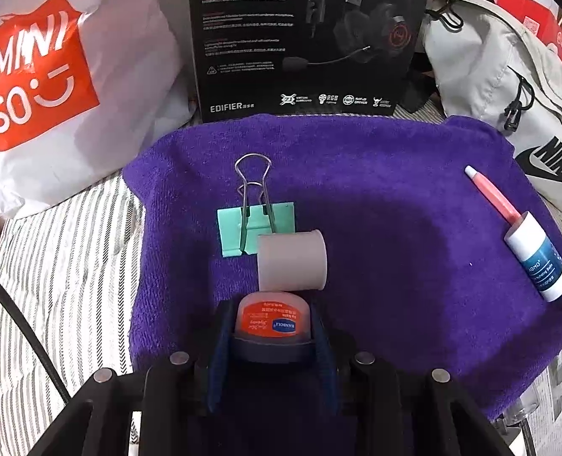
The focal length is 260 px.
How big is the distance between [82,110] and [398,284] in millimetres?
212

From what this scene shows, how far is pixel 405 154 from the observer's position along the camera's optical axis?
0.20 metres

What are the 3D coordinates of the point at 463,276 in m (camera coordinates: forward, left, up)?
(0.142, -0.124, -0.030)

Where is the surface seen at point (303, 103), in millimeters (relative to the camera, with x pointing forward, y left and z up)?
(227, -22, 119)

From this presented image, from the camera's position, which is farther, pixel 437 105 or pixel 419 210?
pixel 437 105

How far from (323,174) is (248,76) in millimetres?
108

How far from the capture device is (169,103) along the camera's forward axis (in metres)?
0.18

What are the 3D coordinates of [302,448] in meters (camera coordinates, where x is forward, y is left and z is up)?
(0.085, -0.011, -0.099)

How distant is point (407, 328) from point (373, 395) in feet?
0.25

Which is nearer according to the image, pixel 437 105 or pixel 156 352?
pixel 156 352

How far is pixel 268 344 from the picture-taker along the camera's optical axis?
0.10 meters

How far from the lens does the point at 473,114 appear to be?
0.21 meters

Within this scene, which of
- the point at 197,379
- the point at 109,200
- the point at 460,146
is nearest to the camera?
the point at 197,379

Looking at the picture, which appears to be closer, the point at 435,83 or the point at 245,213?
the point at 245,213

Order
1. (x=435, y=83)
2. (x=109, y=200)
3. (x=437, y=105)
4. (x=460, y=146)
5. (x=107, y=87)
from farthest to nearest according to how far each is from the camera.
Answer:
(x=437, y=105), (x=435, y=83), (x=460, y=146), (x=109, y=200), (x=107, y=87)

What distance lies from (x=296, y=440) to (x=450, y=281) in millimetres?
130

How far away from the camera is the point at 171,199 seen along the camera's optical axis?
127mm

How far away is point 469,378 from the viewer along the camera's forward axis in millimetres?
102

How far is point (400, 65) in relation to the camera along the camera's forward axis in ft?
0.67

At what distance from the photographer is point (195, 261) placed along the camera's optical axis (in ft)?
0.41

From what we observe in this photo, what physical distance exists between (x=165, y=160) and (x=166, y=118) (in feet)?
0.26

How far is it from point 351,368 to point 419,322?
0.07 metres

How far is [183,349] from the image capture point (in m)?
0.08
